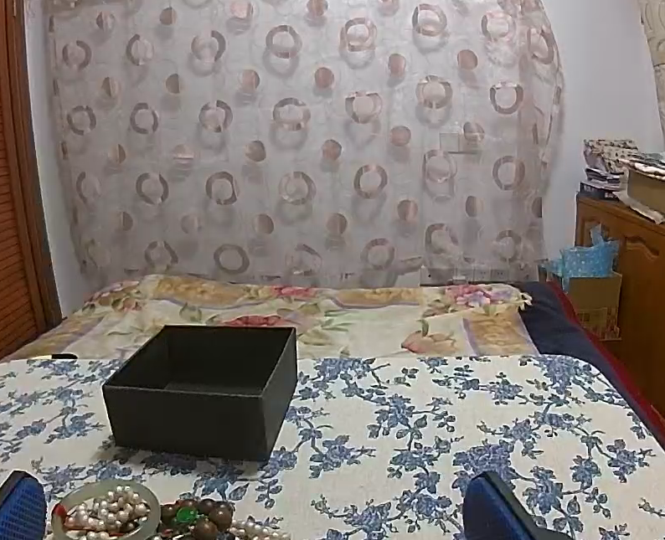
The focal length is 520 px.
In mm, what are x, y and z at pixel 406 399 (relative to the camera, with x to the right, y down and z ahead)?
(67, 112, 441)

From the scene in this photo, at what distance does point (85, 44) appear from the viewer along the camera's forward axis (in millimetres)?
2047

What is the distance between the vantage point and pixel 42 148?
2125mm

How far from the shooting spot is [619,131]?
2.118m

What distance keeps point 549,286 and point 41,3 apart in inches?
98.46

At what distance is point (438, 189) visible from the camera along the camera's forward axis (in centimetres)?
221.2

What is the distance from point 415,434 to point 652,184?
1.685 m

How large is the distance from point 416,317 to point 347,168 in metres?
1.008

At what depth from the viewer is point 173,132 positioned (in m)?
2.168

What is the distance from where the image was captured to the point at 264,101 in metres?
2.140

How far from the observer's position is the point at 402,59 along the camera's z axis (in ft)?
6.832

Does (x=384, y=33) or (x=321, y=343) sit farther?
(x=384, y=33)

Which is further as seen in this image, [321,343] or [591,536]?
[321,343]

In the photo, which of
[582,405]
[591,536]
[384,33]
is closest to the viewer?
[591,536]

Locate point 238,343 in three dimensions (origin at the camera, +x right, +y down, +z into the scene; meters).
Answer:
(-0.086, 0.067, 0.463)

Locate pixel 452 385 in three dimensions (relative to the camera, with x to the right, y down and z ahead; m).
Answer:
(0.113, 0.104, 0.461)

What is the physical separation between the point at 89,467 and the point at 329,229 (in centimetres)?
197.0

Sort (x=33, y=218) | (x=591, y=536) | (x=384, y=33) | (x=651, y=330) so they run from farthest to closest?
(x=384, y=33) → (x=651, y=330) → (x=33, y=218) → (x=591, y=536)

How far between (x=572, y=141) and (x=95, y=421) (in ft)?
7.592

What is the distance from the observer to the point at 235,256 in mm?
2311

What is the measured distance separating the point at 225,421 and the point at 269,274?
78.66 inches

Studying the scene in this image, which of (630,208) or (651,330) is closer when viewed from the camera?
(651,330)

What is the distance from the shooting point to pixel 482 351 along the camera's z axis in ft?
3.889
